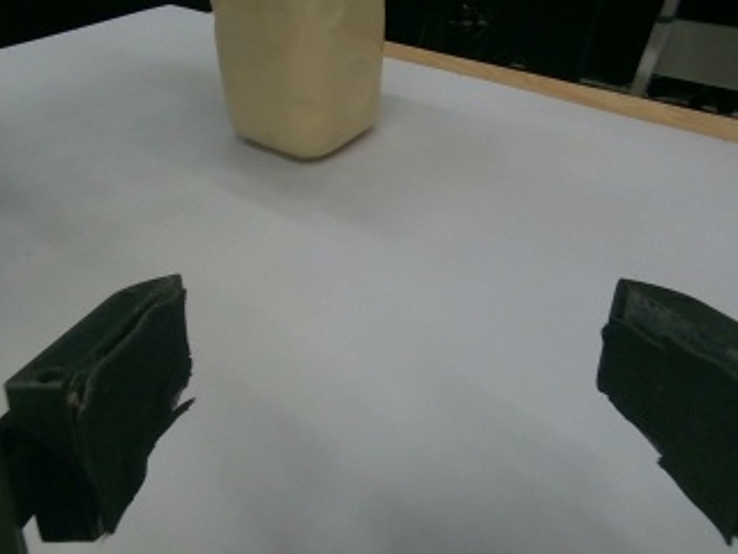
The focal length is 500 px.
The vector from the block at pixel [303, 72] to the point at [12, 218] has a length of 18 cm.
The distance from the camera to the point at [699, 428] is 7 cm.
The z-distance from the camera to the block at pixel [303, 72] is 27 cm.
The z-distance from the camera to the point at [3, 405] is 18 cm.
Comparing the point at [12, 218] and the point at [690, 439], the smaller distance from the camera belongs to the point at [690, 439].
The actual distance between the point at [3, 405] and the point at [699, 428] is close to 21 cm.
